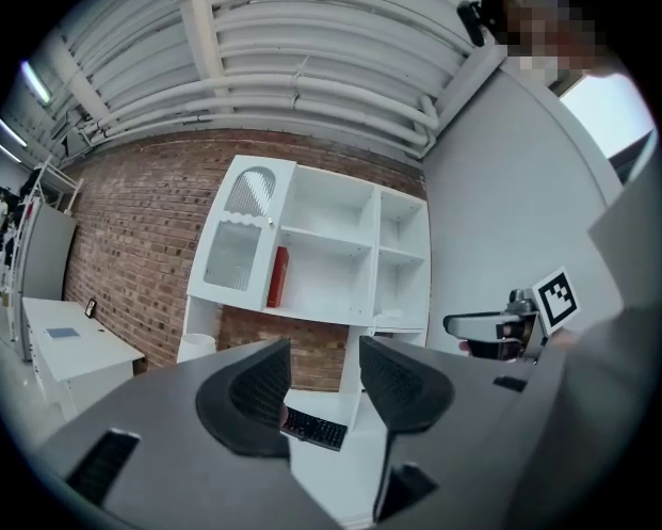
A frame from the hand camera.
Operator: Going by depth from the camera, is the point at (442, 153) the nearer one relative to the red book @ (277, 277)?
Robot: No.
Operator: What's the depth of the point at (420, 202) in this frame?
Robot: 77.5 centimetres.
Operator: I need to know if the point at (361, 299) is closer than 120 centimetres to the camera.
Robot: Yes.
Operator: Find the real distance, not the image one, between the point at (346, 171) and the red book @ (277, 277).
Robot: 92.1 centimetres.
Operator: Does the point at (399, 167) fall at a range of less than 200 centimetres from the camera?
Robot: Yes.
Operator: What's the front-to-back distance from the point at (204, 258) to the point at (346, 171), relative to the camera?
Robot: 56.9 centimetres.
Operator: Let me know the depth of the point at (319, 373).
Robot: 79.8 centimetres.
